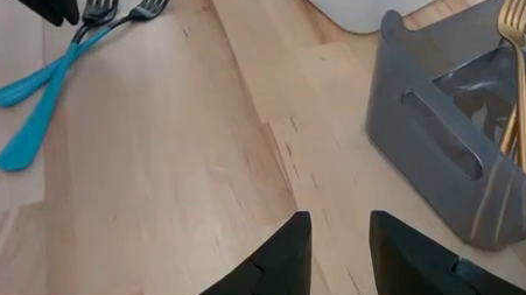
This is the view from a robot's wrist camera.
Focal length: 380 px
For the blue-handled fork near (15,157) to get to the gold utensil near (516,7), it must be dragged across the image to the right.
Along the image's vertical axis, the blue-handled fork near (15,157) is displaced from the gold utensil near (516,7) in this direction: down.
